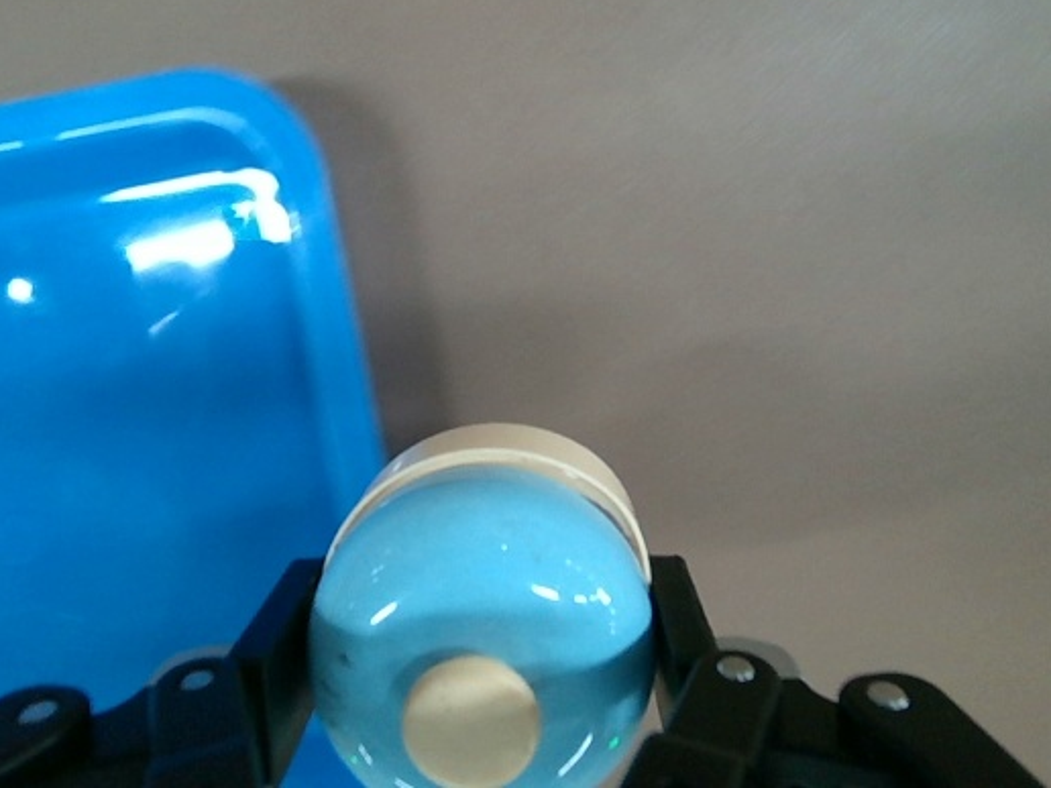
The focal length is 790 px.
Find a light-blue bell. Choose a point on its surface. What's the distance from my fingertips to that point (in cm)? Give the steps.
Where the fingertips would meet: at (486, 589), depth ≈ 16.4 cm
Light-blue bell: at (481, 646), depth ≈ 11.7 cm
Ahead = object depth − fingertip depth = 11.7 − 16.4 = -4.7 cm
Right of the fingertips ≈ 0.2 cm
Down from the fingertips ≈ -0.9 cm
Straight-line distance = √(ahead² + right² + down²) = √((-4.7)² + 0.2² + (-0.9)²) = 4.8 cm
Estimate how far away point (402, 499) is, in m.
0.13
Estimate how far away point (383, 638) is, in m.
0.12
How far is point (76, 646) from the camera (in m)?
0.27
